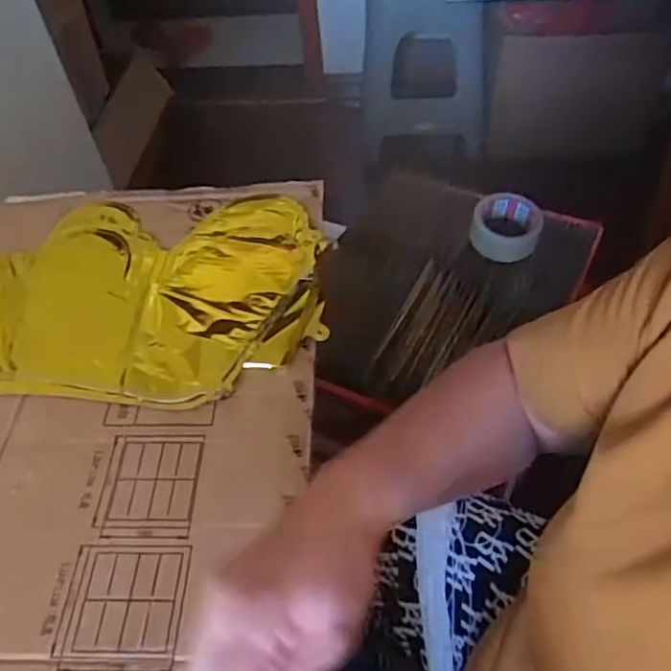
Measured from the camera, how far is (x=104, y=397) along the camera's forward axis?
54.1 cm

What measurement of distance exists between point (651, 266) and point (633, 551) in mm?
140

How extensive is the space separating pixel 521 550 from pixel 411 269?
507 mm

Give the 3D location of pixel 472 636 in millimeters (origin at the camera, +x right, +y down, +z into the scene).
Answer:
(125, 277, 590)

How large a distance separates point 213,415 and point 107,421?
0.284ft

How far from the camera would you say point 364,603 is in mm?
301

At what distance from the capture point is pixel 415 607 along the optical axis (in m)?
0.645

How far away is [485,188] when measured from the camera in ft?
7.843

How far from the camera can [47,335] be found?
0.595 metres

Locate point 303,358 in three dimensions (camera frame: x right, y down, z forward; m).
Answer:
(-0.028, 0.020, 0.561)

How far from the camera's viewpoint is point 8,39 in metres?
1.347

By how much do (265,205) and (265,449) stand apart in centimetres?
30.2

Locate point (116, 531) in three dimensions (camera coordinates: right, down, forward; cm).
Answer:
(-15.9, 14.2, 46.7)

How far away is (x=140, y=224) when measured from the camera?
697 millimetres

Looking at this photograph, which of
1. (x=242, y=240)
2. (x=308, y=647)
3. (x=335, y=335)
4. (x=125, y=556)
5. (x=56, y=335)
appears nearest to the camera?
(x=308, y=647)

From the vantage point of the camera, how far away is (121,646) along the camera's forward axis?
41.8 cm

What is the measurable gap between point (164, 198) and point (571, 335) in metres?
0.517

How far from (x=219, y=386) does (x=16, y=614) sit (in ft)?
0.700

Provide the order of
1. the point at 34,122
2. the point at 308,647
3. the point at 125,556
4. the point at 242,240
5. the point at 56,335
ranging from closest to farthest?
the point at 308,647, the point at 125,556, the point at 56,335, the point at 242,240, the point at 34,122

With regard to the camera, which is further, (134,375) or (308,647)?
(134,375)

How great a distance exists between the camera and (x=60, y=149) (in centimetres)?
167.5

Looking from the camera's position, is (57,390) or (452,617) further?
(452,617)
